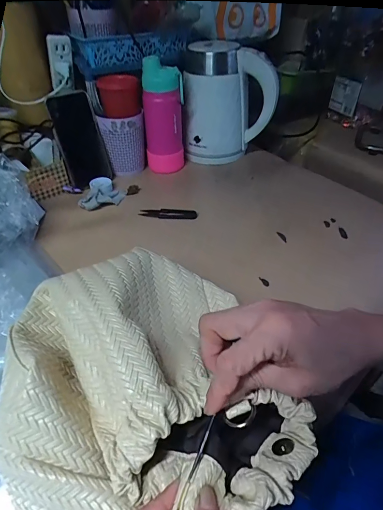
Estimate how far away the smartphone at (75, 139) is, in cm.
62.8
